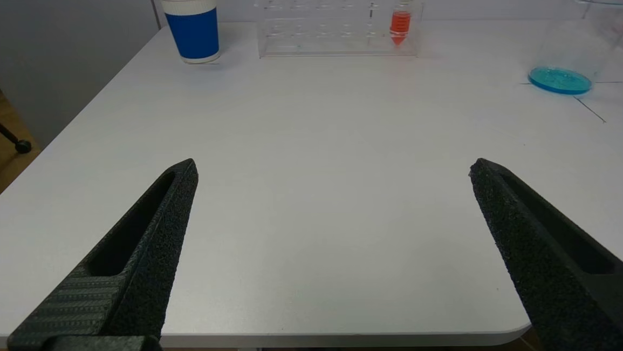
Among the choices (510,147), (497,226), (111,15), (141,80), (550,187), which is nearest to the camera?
(497,226)

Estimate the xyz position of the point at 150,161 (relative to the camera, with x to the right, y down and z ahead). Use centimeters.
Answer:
(-15.8, -1.4, 33.9)

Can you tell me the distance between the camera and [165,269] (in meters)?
0.092

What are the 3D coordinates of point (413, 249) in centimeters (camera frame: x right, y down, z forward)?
(7.5, 5.4, 25.7)

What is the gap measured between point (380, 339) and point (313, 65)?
39.9 centimetres

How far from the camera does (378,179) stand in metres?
0.317

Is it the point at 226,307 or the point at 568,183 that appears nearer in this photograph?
the point at 226,307

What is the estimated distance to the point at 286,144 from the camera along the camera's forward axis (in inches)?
14.10

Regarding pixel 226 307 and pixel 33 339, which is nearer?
pixel 33 339

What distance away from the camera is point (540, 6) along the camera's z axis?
65.2cm

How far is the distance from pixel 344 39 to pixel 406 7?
3.91 inches

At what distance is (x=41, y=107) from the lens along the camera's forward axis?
847 mm

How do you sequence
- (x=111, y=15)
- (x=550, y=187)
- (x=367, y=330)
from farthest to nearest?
1. (x=111, y=15)
2. (x=550, y=187)
3. (x=367, y=330)

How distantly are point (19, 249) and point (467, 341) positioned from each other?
32.4 cm

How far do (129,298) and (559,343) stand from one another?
9.4cm

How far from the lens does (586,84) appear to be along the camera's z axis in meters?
0.432

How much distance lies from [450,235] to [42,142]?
106.5cm

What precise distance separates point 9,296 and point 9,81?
81.4 centimetres

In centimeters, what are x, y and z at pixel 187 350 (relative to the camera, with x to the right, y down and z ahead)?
(-7.8, 11.1, 21.7)

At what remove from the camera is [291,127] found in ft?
1.257

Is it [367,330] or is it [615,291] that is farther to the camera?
[367,330]

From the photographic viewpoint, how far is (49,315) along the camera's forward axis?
0.064 metres

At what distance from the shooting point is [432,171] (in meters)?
0.325
